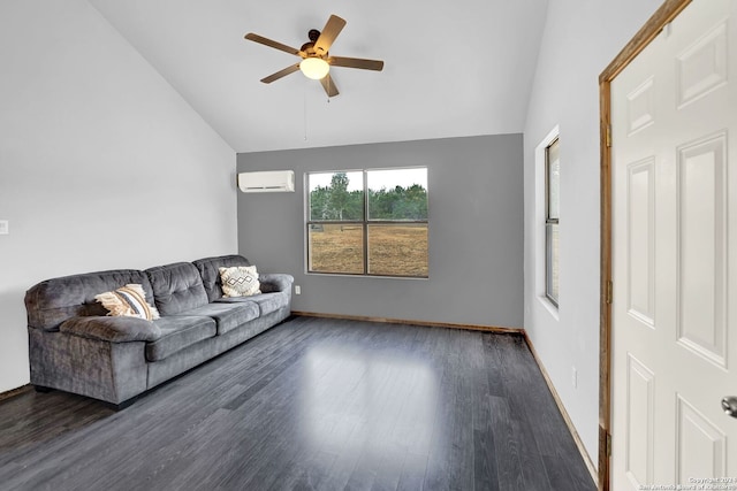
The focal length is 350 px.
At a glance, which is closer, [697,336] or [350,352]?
[697,336]

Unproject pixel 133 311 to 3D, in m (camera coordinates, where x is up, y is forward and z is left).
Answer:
(-0.58, 3.13, 2.09)

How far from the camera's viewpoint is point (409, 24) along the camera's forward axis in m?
3.17

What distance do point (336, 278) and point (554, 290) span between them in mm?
2767

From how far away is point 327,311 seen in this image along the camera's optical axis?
5.02 metres

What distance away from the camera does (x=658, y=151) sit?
124cm

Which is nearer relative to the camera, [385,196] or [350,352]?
[350,352]

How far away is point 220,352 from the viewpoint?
11.7 feet

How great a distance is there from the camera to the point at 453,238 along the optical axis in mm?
4457

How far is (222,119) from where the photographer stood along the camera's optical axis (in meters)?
4.72

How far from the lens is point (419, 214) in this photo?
4660mm

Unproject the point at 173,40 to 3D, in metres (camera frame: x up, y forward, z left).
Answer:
(2.15, 3.70, 2.05)

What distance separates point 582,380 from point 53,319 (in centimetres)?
382

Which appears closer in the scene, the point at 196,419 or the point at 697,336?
the point at 697,336

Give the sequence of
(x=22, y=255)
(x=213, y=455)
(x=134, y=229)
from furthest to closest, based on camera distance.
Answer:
(x=134, y=229), (x=22, y=255), (x=213, y=455)

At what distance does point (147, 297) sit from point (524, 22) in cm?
438

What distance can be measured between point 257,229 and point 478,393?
389cm

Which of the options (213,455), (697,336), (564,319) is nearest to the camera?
(697,336)

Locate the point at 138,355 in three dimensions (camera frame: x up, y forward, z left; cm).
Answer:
(-85, 272, 178)

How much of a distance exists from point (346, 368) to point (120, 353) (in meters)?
1.79

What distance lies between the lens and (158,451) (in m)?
2.09

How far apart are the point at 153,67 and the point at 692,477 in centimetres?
530

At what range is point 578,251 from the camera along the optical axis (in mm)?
2119
